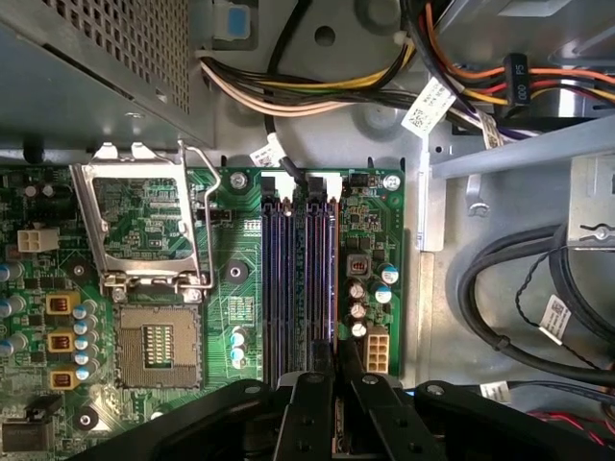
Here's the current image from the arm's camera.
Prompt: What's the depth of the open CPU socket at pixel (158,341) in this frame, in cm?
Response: about 18.4cm

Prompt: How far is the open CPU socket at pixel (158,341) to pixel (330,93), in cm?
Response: about 14.5cm

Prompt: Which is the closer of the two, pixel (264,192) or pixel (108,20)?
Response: pixel (108,20)

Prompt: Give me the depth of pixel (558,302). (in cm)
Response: about 19.9cm

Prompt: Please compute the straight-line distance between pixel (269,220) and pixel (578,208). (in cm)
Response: about 12.2cm

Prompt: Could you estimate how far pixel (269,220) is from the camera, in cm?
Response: about 16.9cm

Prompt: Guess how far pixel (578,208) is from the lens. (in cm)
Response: about 14.1cm

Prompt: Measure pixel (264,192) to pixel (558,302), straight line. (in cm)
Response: about 16.5cm

